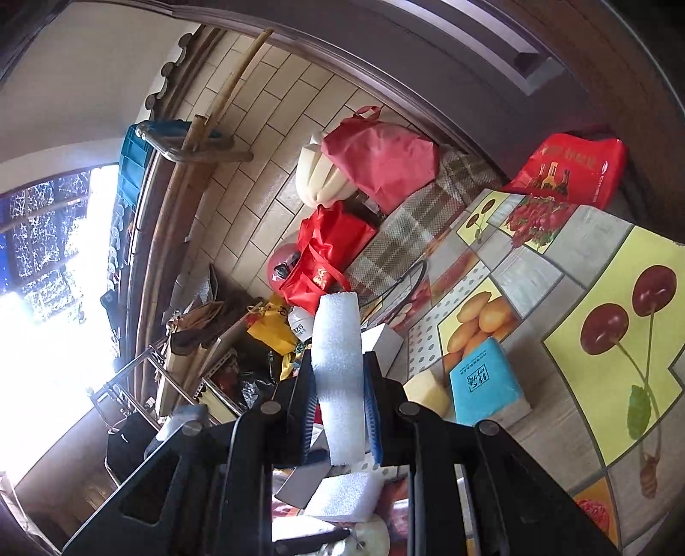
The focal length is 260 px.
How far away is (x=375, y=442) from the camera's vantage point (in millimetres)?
73

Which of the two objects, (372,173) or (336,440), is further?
(372,173)

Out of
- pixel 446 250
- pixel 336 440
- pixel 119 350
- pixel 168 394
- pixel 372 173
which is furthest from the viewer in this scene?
pixel 119 350

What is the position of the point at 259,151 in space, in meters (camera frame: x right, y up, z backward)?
(-0.382, 0.656, -1.089)

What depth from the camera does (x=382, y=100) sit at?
731 mm

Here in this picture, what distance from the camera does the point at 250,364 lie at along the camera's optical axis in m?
1.311

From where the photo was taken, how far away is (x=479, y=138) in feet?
1.765

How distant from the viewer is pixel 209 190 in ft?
4.064

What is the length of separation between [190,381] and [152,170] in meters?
1.002

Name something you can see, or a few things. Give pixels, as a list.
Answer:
- cluttered floor (240, 334)

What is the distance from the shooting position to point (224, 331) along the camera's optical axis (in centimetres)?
110.5

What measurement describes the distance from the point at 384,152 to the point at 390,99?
274 millimetres

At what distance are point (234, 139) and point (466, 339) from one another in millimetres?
1337

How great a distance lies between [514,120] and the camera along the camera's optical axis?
1.560 ft

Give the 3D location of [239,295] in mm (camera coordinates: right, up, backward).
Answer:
(-546, -31, -1374)

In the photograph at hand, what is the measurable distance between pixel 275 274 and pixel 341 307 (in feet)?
3.183

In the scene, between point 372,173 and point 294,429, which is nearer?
point 294,429

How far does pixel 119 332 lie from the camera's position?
1236 millimetres
